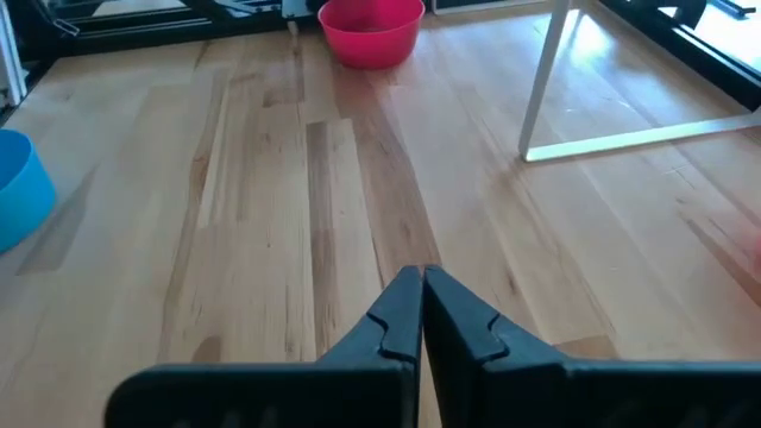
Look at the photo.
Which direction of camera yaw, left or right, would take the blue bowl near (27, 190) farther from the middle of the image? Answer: right
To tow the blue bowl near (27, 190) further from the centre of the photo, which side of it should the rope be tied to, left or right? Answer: left
